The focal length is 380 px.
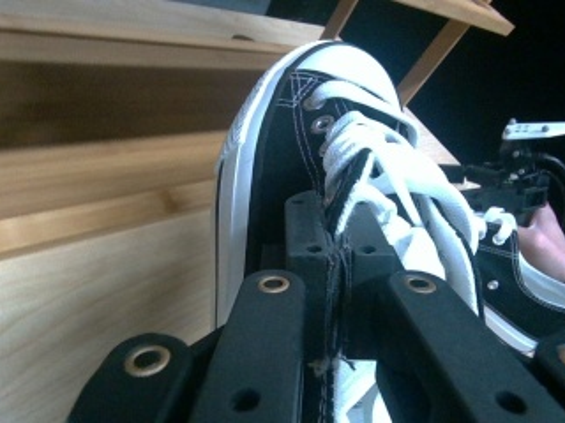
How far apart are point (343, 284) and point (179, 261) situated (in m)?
0.201

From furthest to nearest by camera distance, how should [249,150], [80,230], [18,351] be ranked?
[80,230] → [18,351] → [249,150]

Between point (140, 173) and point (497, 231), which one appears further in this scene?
point (497, 231)

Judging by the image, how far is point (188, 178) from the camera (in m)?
0.310

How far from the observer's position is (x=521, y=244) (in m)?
0.394

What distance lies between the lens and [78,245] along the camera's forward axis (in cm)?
24.0

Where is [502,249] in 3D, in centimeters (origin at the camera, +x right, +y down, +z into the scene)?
(19.1, 3.3, 32.8)

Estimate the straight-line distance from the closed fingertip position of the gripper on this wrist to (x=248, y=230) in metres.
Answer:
0.026

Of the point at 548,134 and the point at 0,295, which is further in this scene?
the point at 548,134

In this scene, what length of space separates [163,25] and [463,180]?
401 millimetres

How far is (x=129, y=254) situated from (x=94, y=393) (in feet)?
0.694

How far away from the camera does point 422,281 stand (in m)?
0.074

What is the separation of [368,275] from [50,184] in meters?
0.243

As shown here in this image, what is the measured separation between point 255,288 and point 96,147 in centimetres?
26.1

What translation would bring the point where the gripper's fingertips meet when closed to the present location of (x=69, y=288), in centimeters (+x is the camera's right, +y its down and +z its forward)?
(-13.4, 3.7, 10.9)

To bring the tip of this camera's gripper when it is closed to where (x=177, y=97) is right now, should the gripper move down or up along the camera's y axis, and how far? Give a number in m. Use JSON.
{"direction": "up", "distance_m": 0.117}

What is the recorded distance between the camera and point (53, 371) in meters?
0.194

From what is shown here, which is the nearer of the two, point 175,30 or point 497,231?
point 497,231

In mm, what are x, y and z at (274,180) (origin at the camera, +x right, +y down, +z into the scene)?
(-3, -11, 135)

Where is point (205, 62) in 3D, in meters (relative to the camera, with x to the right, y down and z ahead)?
(-0.086, -0.167, 0.430)

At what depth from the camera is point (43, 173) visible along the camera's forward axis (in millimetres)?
254

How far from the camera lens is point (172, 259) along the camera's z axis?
26.3 cm

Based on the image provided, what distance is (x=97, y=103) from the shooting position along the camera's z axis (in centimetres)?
31.6

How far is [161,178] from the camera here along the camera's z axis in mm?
297

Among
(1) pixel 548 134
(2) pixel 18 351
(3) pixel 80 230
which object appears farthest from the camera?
(1) pixel 548 134

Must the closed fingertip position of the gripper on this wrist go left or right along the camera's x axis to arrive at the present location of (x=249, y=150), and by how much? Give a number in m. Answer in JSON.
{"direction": "left", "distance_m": 0.022}

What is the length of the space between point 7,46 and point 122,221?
18.9 centimetres
